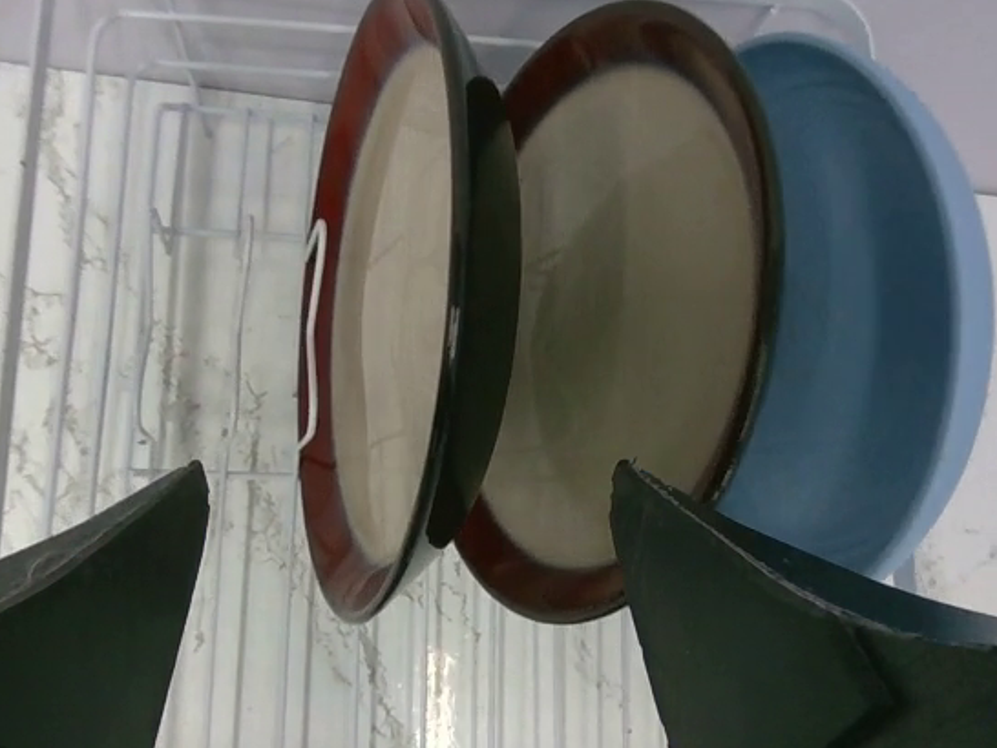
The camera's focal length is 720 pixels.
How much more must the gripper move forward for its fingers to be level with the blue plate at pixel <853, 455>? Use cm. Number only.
2.8
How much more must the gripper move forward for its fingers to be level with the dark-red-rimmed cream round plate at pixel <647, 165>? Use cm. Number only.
11.0
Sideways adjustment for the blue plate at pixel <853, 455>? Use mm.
121 to the right
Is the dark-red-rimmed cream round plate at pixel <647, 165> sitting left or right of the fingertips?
right
